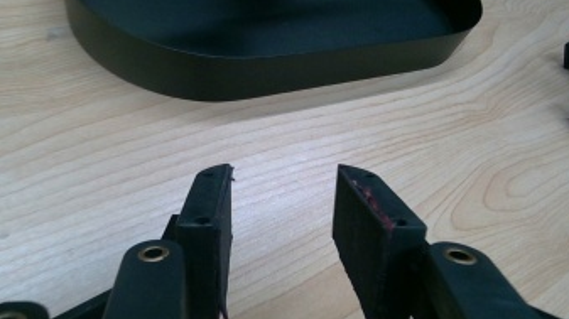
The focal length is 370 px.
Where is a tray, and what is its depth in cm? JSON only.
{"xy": [211, 36], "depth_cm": 22.3}
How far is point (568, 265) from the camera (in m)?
0.19
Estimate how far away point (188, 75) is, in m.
0.18
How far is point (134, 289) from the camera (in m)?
0.06
